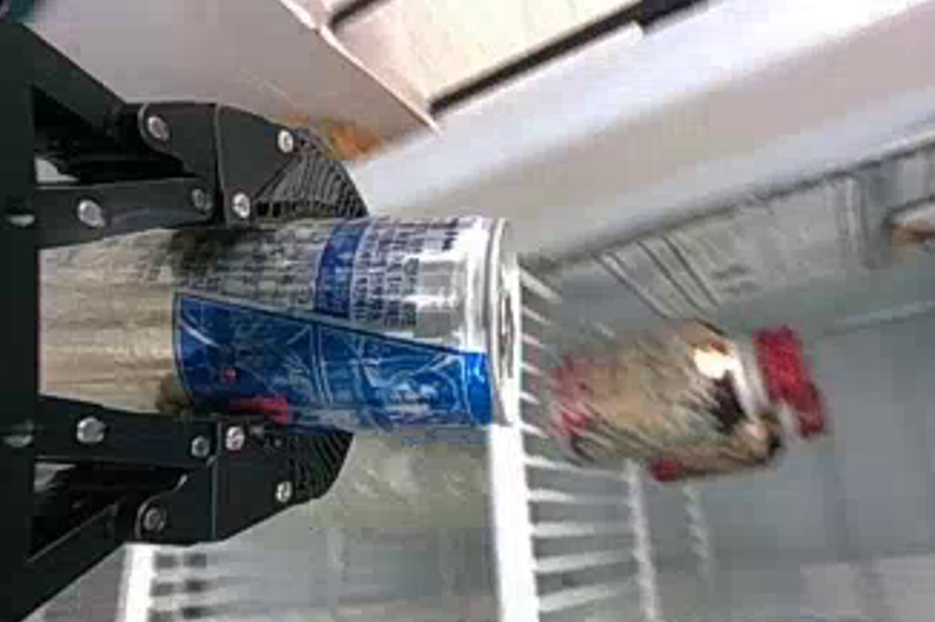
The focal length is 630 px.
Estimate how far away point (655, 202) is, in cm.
31.1
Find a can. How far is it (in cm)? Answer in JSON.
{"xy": [325, 325], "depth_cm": 13.3}
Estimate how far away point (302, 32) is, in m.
1.07
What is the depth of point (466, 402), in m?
0.14
